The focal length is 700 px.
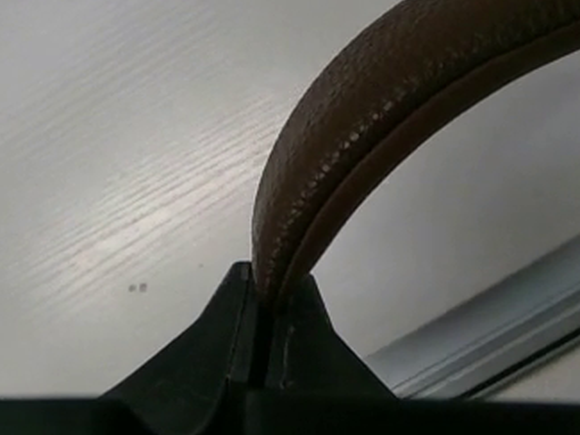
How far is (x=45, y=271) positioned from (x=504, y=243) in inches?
8.47

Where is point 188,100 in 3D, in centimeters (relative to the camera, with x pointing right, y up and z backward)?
(-4.7, 5.4, -32.3)

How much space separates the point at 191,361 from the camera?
0.094m

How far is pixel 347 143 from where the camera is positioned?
105 mm

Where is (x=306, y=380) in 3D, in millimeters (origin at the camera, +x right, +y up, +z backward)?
(2, -20, -87)

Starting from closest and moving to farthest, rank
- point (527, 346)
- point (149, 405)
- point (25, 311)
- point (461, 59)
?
point (149, 405), point (461, 59), point (527, 346), point (25, 311)

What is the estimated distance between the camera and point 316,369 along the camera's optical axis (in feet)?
0.296

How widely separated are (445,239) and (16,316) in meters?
0.207

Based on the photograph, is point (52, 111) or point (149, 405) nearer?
point (149, 405)

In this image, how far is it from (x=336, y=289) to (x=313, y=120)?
216 millimetres

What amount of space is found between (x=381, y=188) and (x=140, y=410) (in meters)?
0.252

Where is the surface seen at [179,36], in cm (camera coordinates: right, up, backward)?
(-5.1, 8.3, -32.1)

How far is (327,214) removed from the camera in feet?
0.355

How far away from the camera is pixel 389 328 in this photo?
32.4 centimetres

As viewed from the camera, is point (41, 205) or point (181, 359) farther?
point (41, 205)

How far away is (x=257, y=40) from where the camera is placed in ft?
1.043

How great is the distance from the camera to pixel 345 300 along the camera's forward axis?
32.4 centimetres

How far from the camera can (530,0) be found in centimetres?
10.0

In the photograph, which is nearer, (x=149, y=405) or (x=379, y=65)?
(x=149, y=405)

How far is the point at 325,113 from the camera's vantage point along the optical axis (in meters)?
0.112

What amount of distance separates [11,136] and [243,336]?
0.873ft

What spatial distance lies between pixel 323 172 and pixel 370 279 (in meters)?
0.221

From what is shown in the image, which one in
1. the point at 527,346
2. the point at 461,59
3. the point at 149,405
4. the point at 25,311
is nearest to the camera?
the point at 149,405
